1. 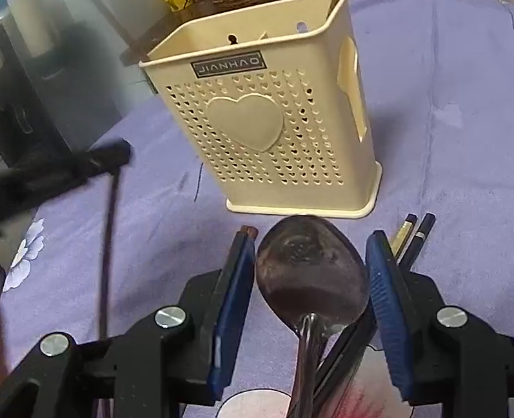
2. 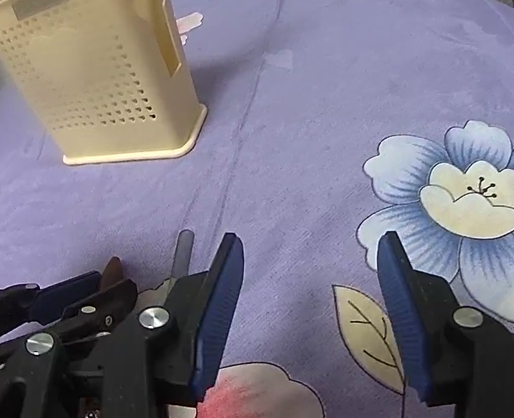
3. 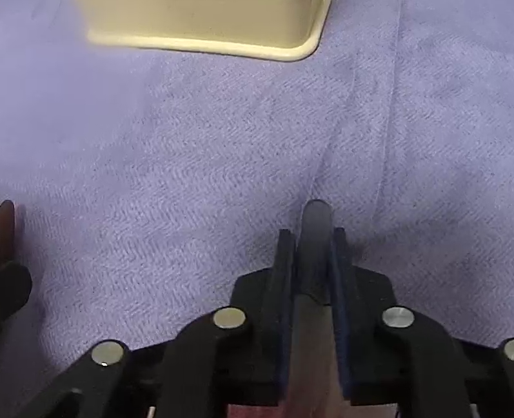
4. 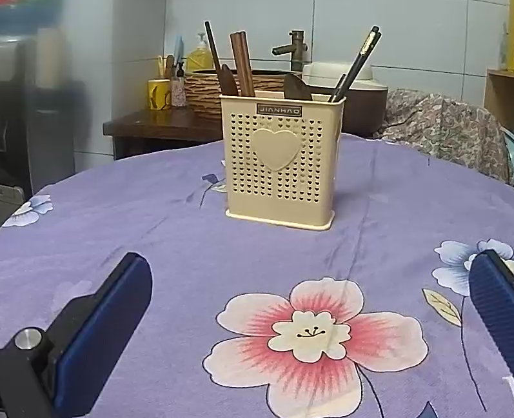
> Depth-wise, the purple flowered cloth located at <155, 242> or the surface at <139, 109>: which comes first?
the purple flowered cloth located at <155, 242>
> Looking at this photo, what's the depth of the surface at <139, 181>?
24.5 inches
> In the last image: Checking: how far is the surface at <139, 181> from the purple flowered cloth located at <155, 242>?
8.5 inches
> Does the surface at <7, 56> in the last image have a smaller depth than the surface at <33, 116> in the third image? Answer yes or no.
no
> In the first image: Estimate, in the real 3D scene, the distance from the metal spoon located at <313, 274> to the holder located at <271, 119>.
6.1 inches
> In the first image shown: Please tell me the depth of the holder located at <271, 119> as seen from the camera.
9.9 inches
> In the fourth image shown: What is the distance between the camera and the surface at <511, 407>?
7.9 inches
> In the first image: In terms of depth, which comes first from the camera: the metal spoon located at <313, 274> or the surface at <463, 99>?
the metal spoon located at <313, 274>
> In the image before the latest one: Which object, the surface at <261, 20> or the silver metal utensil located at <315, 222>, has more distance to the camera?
the surface at <261, 20>
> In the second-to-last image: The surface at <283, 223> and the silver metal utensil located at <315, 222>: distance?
0.4 inches
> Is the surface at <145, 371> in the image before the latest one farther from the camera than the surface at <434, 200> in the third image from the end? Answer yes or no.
no
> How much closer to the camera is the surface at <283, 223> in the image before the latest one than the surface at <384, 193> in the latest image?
17.3 inches
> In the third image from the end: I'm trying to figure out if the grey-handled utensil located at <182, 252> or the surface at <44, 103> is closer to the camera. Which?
the grey-handled utensil located at <182, 252>
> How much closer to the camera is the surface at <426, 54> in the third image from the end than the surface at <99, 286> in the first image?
2.0 inches
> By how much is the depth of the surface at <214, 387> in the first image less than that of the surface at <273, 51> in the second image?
11.3 inches
